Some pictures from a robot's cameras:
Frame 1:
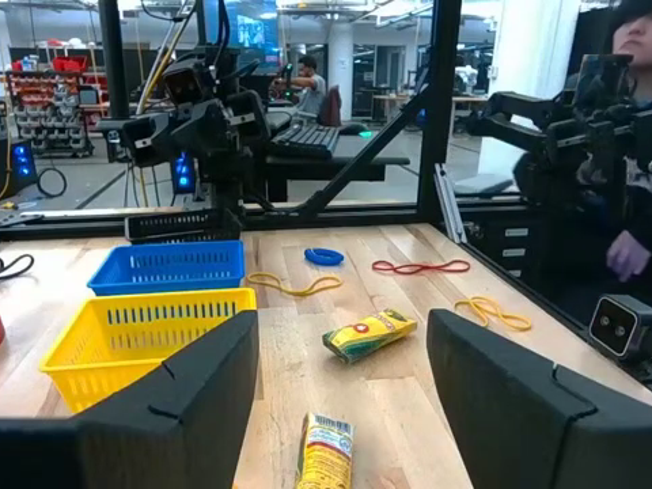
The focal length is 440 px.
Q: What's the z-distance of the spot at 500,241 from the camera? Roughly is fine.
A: 0.84 m
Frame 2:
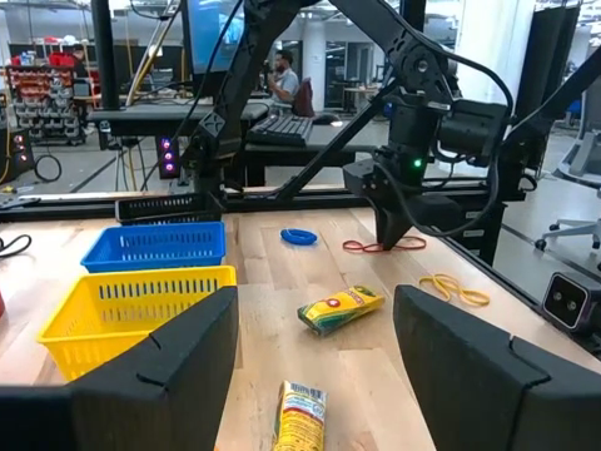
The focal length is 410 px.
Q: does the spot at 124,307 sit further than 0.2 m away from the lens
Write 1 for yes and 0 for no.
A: 1
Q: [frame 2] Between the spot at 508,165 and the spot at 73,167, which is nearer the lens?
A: The spot at 508,165
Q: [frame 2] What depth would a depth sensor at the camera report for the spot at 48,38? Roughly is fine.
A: 4.28 m
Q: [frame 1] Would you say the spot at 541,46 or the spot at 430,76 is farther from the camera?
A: The spot at 541,46
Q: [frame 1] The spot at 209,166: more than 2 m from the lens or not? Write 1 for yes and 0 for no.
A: 0
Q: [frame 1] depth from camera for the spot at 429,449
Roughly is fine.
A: 0.30 m
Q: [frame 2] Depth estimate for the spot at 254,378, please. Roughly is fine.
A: 0.34 m
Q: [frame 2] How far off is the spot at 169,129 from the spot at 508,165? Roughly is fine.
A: 0.86 m
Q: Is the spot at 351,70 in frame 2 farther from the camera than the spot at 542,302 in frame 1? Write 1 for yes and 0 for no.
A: 1
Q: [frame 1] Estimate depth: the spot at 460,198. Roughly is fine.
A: 0.86 m
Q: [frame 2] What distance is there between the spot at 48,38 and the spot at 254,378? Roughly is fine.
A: 5.25 m
